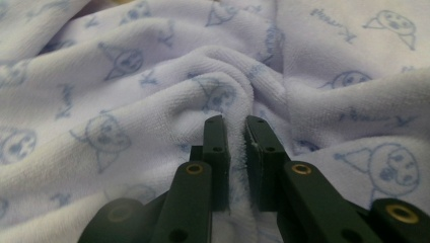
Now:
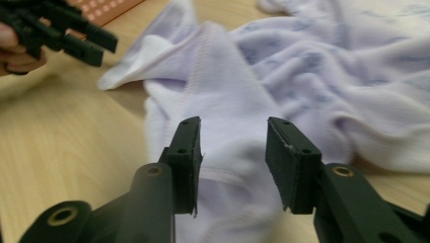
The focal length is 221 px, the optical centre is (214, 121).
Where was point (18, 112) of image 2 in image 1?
out of view
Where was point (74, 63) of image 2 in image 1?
out of view
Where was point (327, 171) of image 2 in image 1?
on the gripper
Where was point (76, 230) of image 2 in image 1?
on the gripper
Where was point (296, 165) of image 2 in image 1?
on the gripper
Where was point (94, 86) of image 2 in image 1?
out of view
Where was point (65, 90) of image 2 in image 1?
out of view
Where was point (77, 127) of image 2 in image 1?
out of view
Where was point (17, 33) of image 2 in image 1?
out of view
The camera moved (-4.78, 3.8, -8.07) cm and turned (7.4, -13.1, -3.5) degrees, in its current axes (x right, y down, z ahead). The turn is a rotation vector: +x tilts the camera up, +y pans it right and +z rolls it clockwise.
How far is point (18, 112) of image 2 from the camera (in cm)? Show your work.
Same point in image 1: out of view, so can't triangulate
Depth ~ 28.9 cm
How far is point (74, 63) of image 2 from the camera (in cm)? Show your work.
Same point in image 1: out of view, so can't triangulate
Depth ~ 33.6 cm
